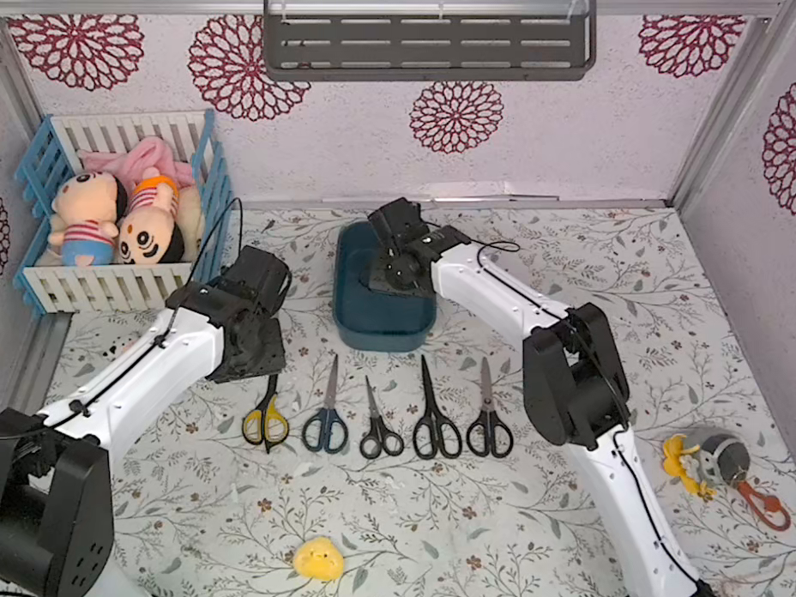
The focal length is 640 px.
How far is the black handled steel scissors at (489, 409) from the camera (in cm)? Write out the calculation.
Edges: (489, 365), (489, 453)
True size ≈ 13.9 cm
Apparent size = 453 − 365 = 88 px
Depth = focal length × true size ÷ apparent size = 640 × 13.9 ÷ 88 = 101.1 cm
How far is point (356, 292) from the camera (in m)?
1.101
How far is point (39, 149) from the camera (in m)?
1.097
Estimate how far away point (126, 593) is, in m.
0.604
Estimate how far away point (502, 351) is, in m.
1.037
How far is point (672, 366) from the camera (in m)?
1.022
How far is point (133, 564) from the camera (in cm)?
82.5
